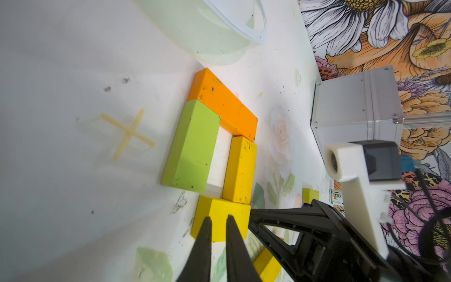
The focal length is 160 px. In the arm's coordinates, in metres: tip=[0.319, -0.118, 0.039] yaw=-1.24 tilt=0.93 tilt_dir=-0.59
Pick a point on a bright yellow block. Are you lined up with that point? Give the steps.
Bright yellow block: at (221, 207)
Spot straight below the gripper: (185, 208)
Gap right in the image: about 0.026 m
Gap up in the image: about -0.002 m
Image right, in the arm's axes = (cos(yaw), sin(yaw)) = (cos(-1.24), sin(-1.24)) = (0.325, -0.946)
Image up, in the arm's axes = (-sin(yaw), cos(yaw)) = (0.946, 0.325)
Move = gap right * image right + gap up * image up = 0.026 * (0.325, -0.946) + (-0.002) * (0.946, 0.325) = (0.007, -0.025) m
Target = tip + move = (0.319, -0.118) + (0.007, -0.025) = (0.326, -0.143) m
Distance to move = sqrt(0.007^2 + (-0.025)^2) = 0.026 m
Lined up (within 0.02 m)? 0.026 >= 0.02, so no
